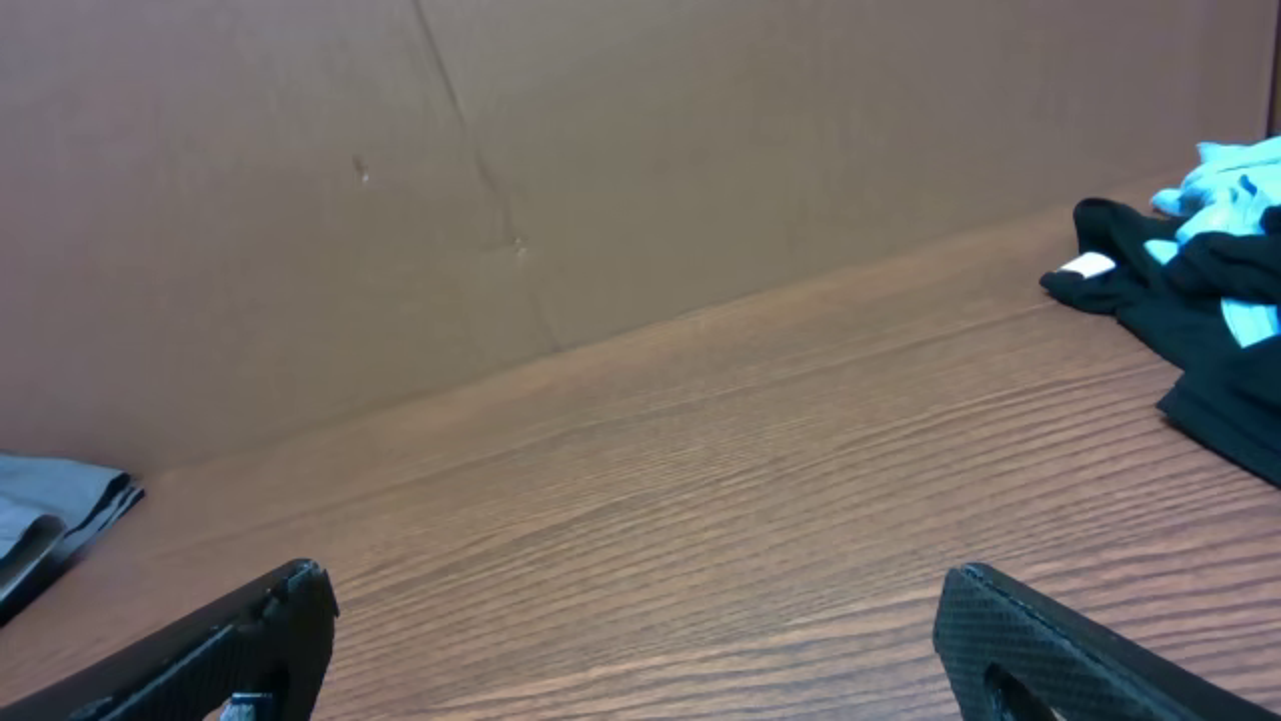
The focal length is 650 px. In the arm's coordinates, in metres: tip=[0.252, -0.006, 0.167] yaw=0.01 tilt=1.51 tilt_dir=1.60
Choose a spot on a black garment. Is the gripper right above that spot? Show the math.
Black garment: at (1221, 403)
Going straight down, the gripper lands: below the picture
Error right in the picture ≈ 0.240 m
Error up in the picture ≈ 0.197 m
Picture right, in the arm's axes = (cos(yaw), sin(yaw)) = (cos(0.01), sin(0.01)) = (1.000, 0.010)
Picture up, in the arm's axes = (-sin(yaw), cos(yaw)) = (-0.010, 1.000)
Move = error right × picture right + error up × picture up = 0.240 × (1.000, 0.010) + 0.197 × (-0.010, 1.000) = (0.238, 0.199) m
New position = tip + move = (0.252, -0.006) + (0.238, 0.199) = (0.490, 0.193) m
Distance to move = √(0.238² + 0.199²) = 0.310 m
Lined up (within 0.02 m)? 0.310 ≥ 0.02, so no
